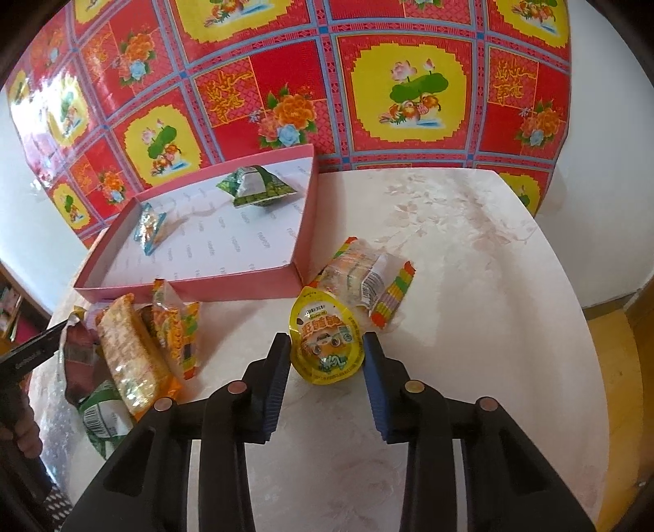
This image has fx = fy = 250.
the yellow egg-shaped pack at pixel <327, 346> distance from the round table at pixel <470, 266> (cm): 11.0
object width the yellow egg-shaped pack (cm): 3.3
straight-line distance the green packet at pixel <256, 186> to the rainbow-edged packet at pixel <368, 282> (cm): 13.7
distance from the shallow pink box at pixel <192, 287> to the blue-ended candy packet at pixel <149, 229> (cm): 14.6
